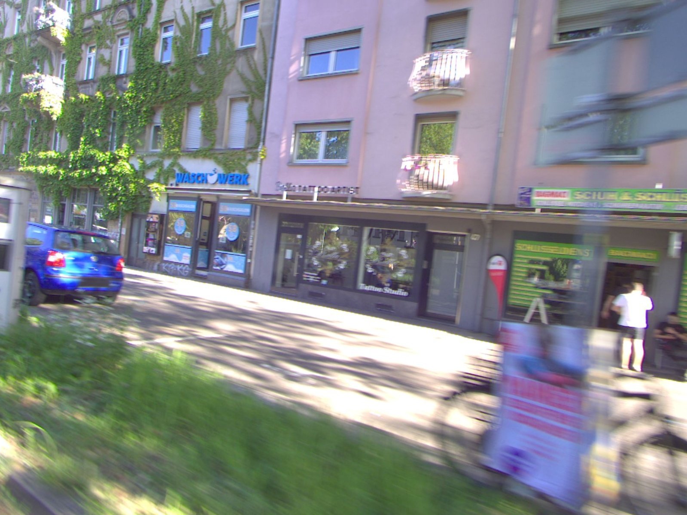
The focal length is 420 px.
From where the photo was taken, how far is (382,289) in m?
15.7

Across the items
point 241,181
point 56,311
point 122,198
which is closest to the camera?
point 56,311

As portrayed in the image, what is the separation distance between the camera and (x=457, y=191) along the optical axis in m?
11.9

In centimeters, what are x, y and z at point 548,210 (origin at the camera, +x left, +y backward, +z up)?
(-516, -1087, 113)

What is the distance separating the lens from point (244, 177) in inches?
617

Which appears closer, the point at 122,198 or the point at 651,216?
the point at 651,216

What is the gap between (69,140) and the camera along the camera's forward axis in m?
21.4

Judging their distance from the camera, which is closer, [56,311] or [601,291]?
[601,291]

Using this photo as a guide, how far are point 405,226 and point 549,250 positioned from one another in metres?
3.86

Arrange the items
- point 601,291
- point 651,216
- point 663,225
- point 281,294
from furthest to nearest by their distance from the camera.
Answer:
point 281,294 > point 651,216 > point 663,225 > point 601,291

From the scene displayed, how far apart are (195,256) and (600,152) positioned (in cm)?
1632

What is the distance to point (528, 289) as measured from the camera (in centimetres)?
1103

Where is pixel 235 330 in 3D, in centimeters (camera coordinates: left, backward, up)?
(204, -795, -134)

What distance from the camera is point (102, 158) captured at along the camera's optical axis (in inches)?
774

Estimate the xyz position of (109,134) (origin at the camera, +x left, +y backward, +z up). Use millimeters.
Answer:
(11322, -20349, 5696)

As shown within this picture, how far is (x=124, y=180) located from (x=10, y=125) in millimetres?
12126

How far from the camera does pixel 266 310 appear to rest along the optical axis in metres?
10.9

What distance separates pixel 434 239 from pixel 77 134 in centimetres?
1938

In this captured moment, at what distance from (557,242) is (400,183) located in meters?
4.44

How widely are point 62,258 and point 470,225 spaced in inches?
377

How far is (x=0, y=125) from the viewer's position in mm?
25275

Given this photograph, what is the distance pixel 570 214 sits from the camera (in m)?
10.1

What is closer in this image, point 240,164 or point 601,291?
point 601,291
